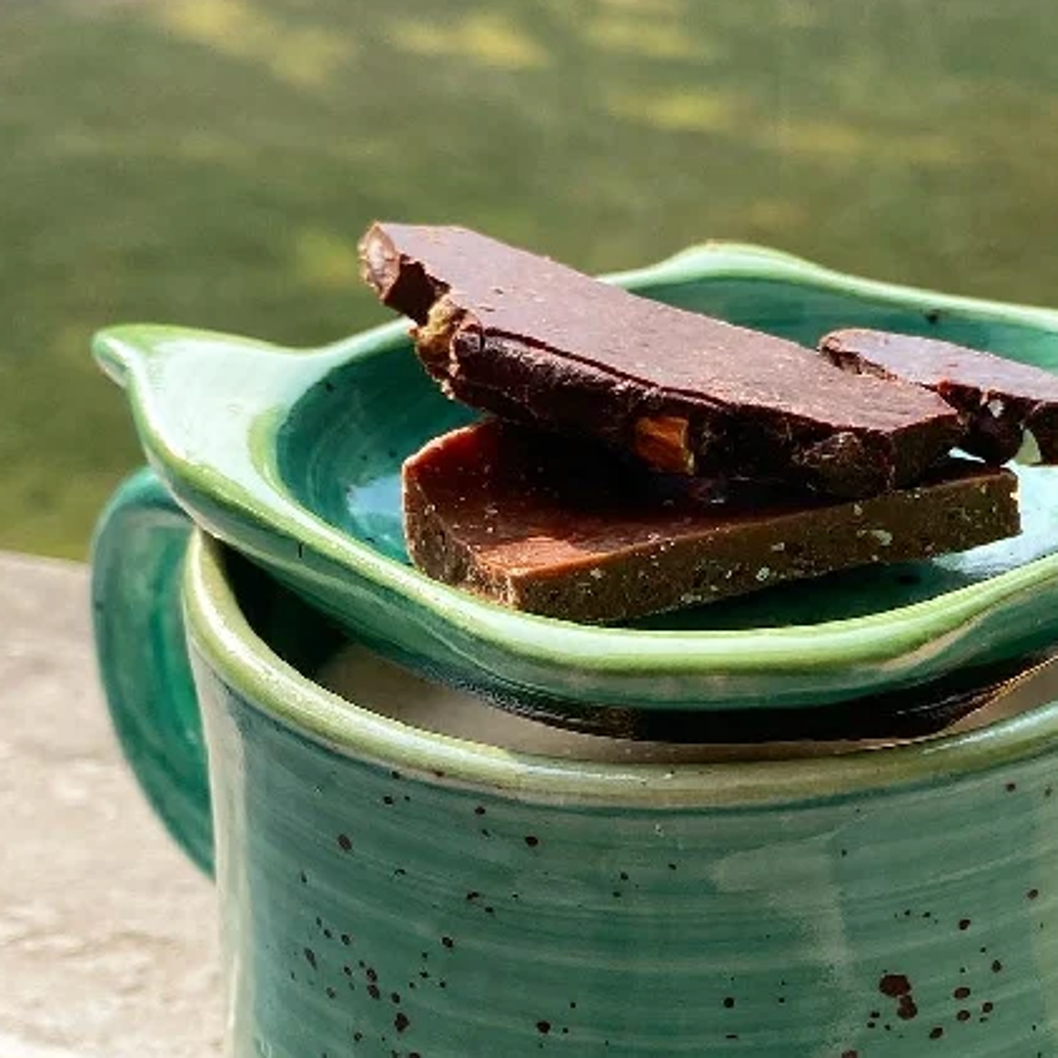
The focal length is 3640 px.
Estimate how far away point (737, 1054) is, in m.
0.296
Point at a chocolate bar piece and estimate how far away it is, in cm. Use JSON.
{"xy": [657, 526], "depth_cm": 30.8}
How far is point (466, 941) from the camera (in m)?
0.298
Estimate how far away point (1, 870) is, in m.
0.449
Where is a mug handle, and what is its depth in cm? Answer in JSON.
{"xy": [154, 657], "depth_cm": 37.0}
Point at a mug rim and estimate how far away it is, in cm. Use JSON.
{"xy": [697, 780], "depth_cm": 28.7}
